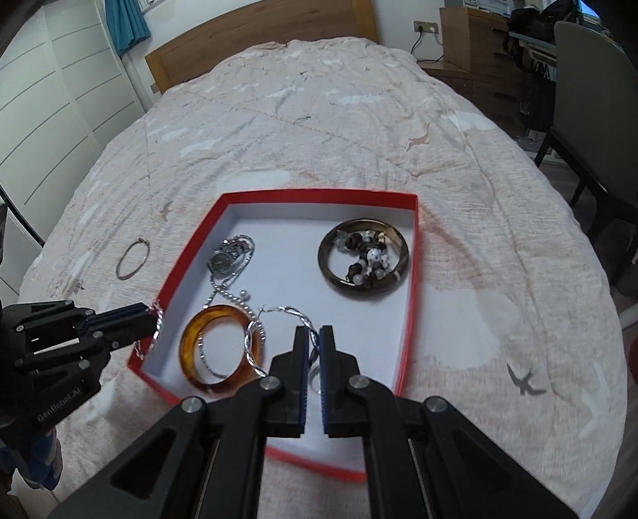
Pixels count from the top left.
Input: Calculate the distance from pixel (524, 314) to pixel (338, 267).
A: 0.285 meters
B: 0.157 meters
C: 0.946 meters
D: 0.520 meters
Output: B
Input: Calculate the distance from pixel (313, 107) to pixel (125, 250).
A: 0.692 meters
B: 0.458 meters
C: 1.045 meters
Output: B
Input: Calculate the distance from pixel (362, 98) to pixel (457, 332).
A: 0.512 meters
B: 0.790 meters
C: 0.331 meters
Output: A
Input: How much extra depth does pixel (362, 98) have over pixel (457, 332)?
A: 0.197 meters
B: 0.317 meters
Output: B
